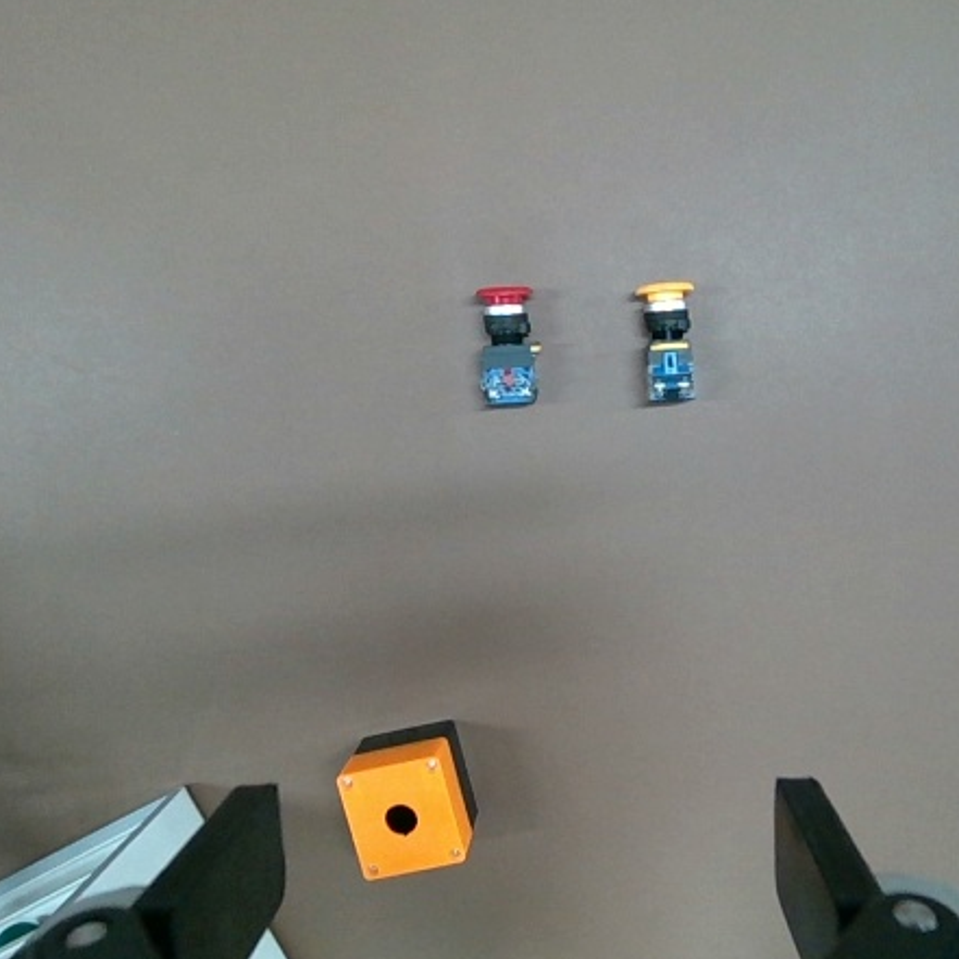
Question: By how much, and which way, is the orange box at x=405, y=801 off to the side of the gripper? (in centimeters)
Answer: Left: 10.6 centimeters.

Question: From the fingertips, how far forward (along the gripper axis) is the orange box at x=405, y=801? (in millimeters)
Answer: 385 millimeters.

